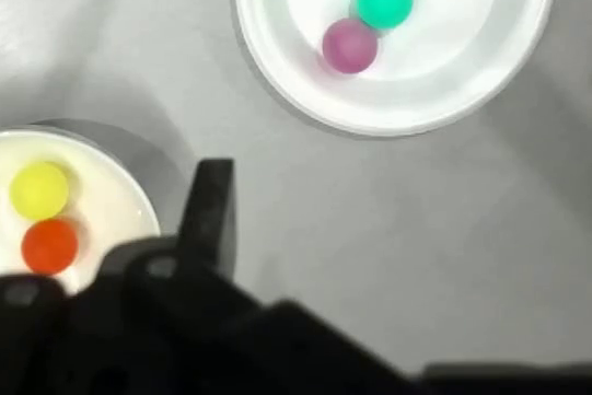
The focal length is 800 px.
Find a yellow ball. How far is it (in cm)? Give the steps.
Location: (38, 192)
Endpoints: (14, 204), (67, 177)
Size in pixels = sqrt((67 - 14)^2 + (204 - 177)^2) = 59 px
True size ≈ 4.0 cm
Depth = focal length * true size / size in pixels = 800 * 4.0 / 59 = 54.2 cm
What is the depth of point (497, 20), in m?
0.583
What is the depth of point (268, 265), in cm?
62.8
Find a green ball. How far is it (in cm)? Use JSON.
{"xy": [383, 2], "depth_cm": 54.0}
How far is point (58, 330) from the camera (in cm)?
10.5
